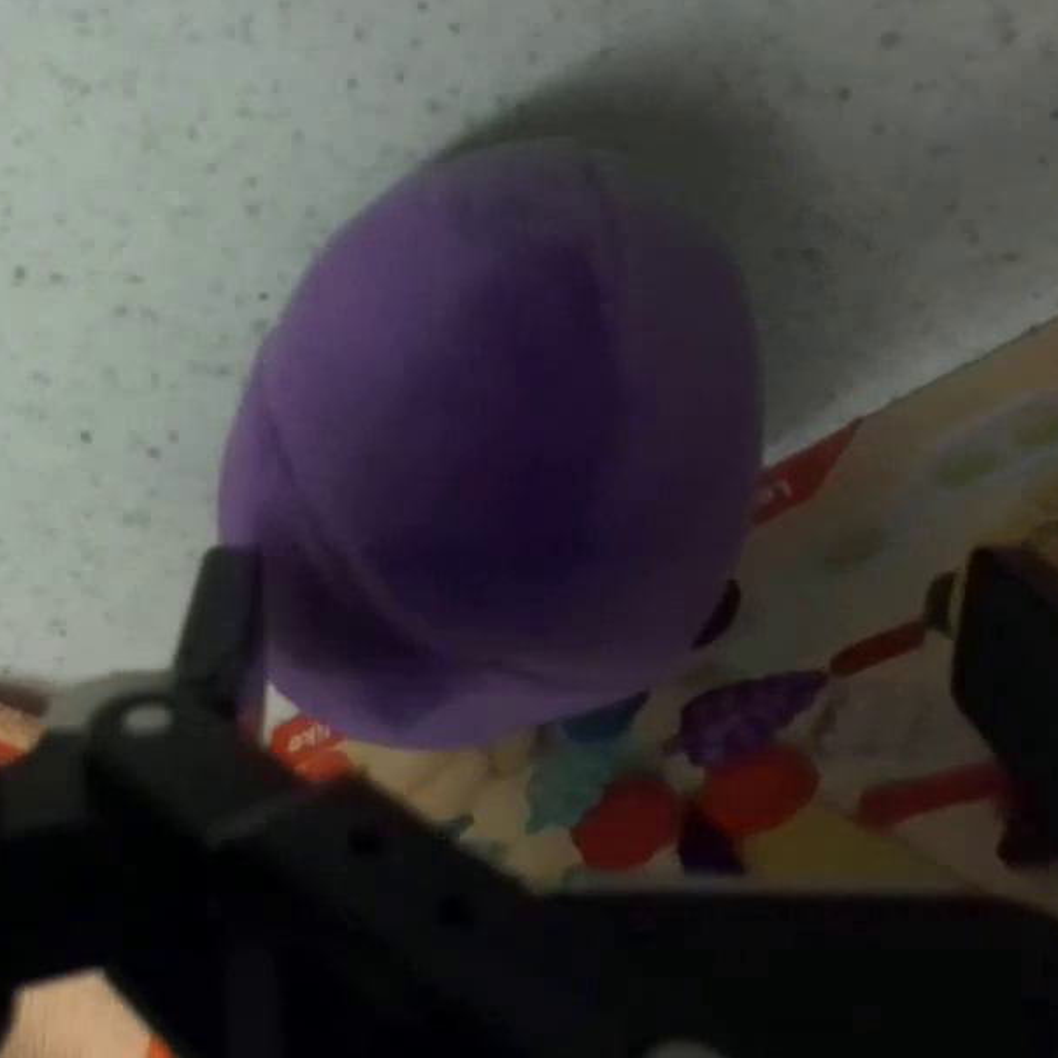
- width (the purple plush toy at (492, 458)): 6.9 centimetres.
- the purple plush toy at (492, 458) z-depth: 14.2 centimetres.
